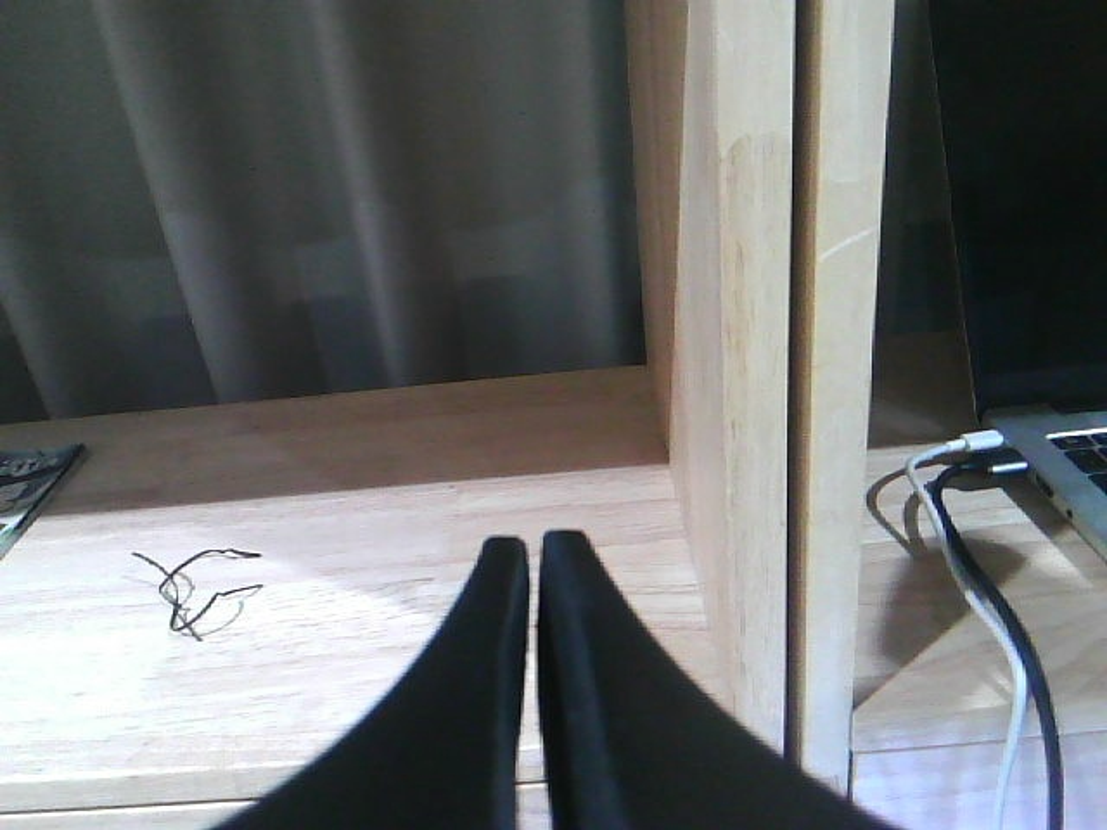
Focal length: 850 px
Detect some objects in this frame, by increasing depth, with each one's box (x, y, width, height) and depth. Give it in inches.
laptop: [931, 0, 176, 559]; 17.1 in
dark gray curtain: [0, 0, 642, 420]; 23.4 in

